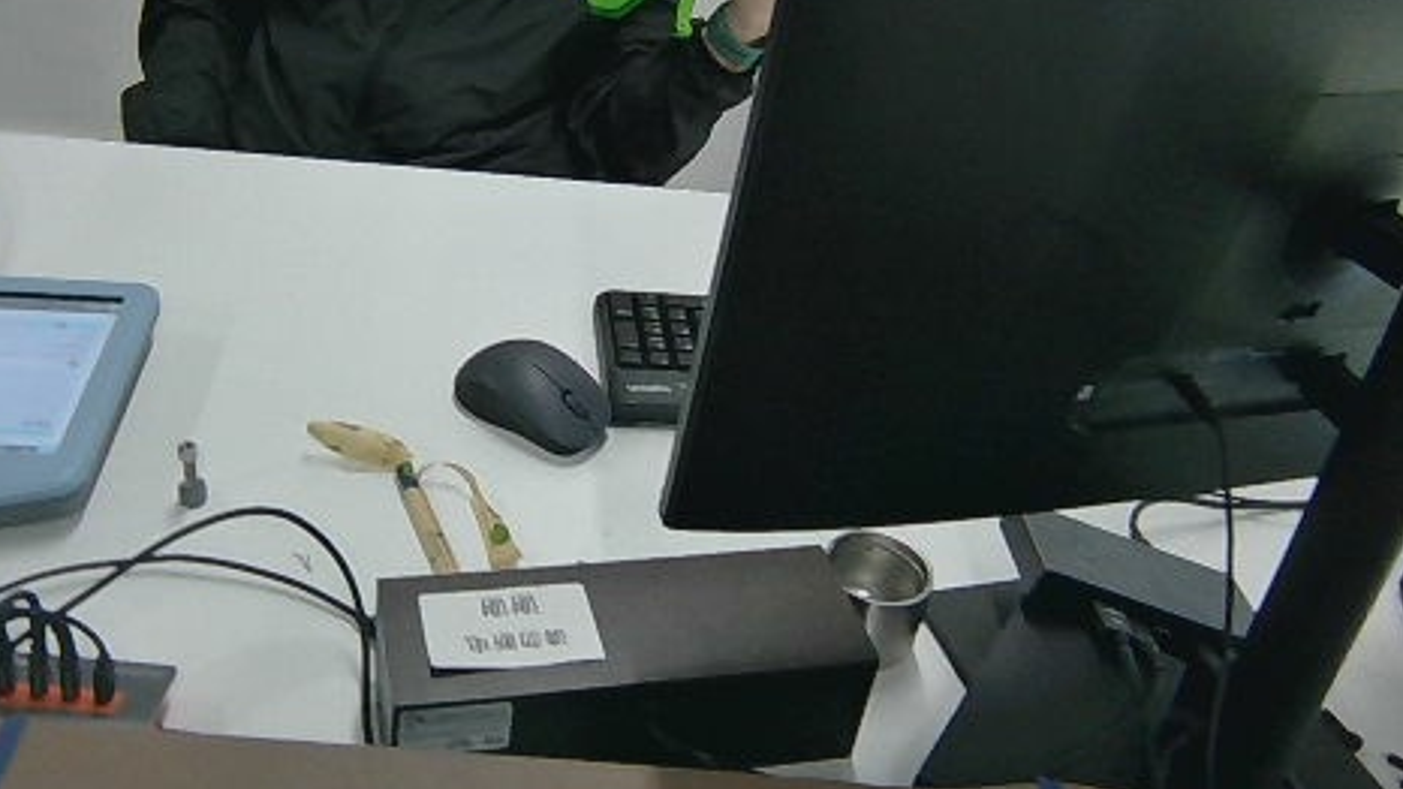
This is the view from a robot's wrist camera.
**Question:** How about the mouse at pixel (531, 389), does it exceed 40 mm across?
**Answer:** yes

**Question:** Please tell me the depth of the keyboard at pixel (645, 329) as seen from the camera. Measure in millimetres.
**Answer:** 949 mm

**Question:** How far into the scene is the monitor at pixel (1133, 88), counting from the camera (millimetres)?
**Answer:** 506 mm

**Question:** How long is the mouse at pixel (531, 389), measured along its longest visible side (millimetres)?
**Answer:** 98 mm

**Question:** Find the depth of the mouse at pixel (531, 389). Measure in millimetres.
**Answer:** 866 mm

